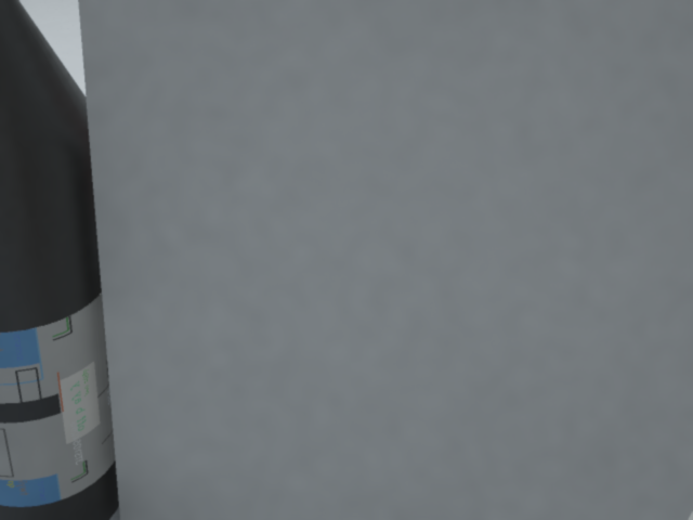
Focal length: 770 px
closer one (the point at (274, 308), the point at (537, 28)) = point at (537, 28)
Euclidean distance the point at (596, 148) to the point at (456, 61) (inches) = 1.9
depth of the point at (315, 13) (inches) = 9.5
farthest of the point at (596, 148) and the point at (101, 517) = point at (101, 517)
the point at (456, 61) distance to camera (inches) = 9.1
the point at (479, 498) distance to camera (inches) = 12.4
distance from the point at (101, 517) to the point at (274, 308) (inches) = 8.0
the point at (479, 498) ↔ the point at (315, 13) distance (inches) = 7.9
